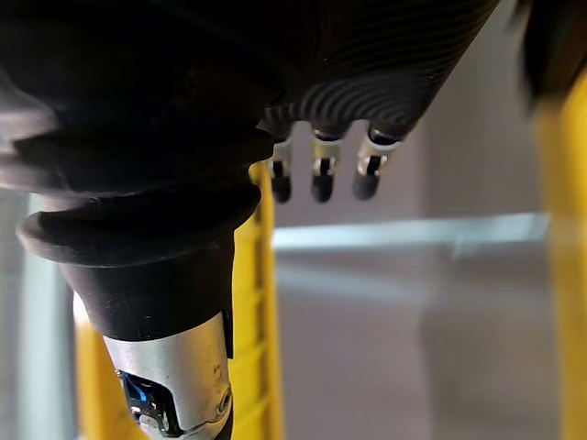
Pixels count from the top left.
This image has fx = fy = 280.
Between the spot at (x=112, y=329) and the spot at (x=351, y=98), which is at greater depth?
a) the spot at (x=351, y=98) b) the spot at (x=112, y=329)
Answer:
a)
Between the spot at (x=389, y=71) and the spot at (x=382, y=159), which is at greater depth?
a) the spot at (x=382, y=159) b) the spot at (x=389, y=71)
Answer:
a)
Less than 10 centimeters from the camera: is that where the spot at (x=215, y=293) is?
a) No b) Yes
Answer:
b)
I'm wondering how far the spot at (x=159, y=330) is from the spot at (x=338, y=23).
a) 8.8 centimeters b) 6.1 centimeters
Answer:
a)
Compute the norm of the vector from the spot at (x=351, y=98) to the spot at (x=112, y=329).
a) 15.1 centimeters b) 10.3 centimeters
Answer:
b)
If you stretched a string from the spot at (x=389, y=71) straight to the spot at (x=215, y=293), how long would it be?
a) 8.4 centimeters b) 14.8 centimeters c) 26.3 centimeters
Answer:
a)
For this image, determine the depth of the spot at (x=338, y=23).
a) 4.3 centimeters b) 6.6 centimeters
Answer:
b)
